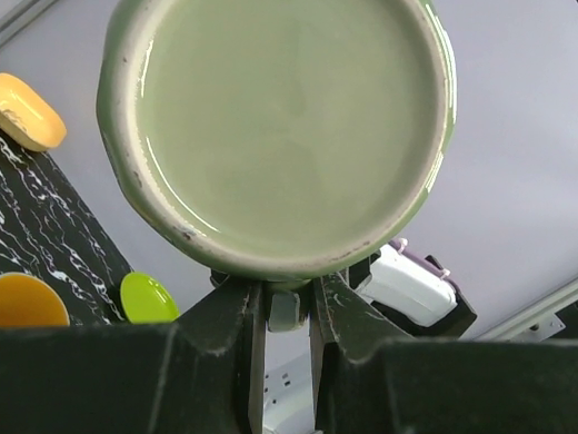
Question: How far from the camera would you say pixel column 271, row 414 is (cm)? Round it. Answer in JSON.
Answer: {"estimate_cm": 55}

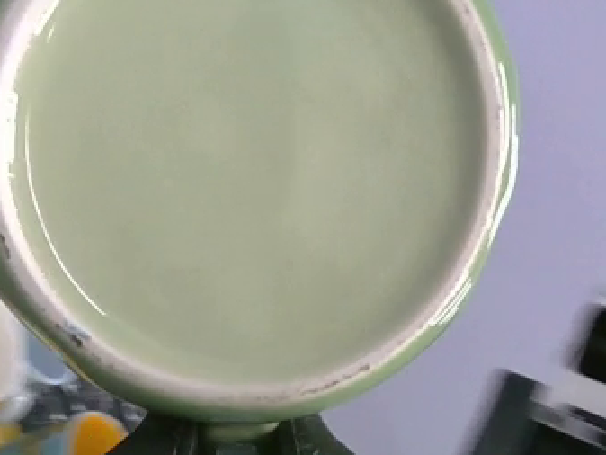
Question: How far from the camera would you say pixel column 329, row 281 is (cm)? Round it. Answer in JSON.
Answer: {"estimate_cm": 9}

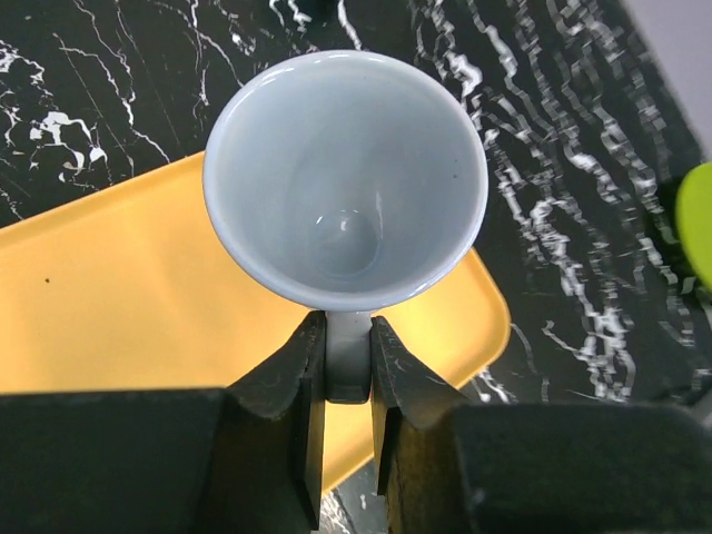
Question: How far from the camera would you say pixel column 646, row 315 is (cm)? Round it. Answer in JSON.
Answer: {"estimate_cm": 39}

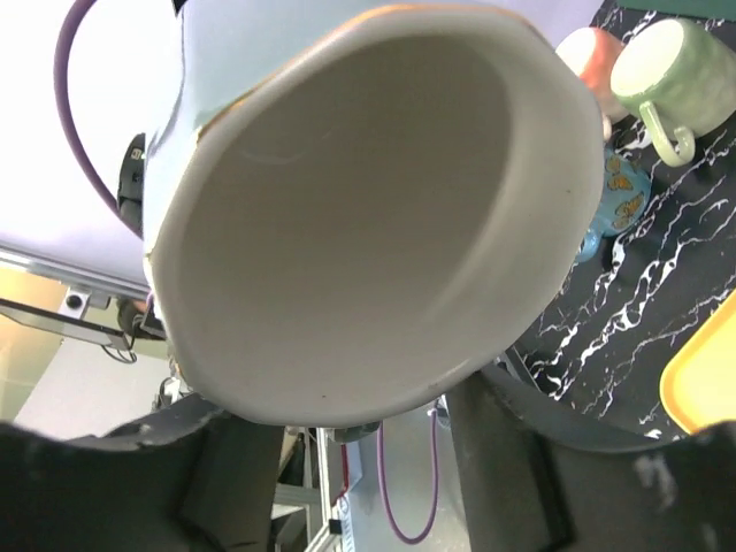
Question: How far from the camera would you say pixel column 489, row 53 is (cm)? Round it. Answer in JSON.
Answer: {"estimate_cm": 7}

